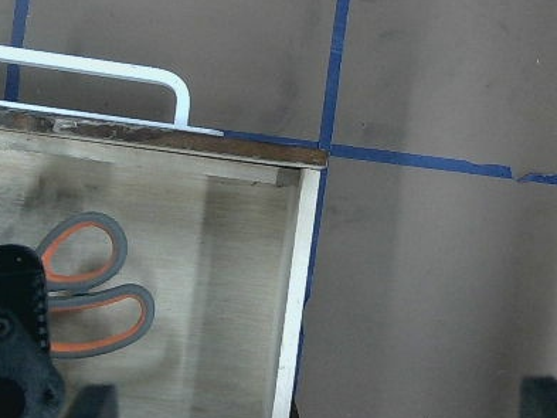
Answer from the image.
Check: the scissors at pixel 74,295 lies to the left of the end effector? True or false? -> True
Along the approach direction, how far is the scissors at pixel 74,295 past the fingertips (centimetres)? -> 23.2 cm
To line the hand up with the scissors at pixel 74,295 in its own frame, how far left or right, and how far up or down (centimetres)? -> 12.8 cm to the left and 4.9 cm down
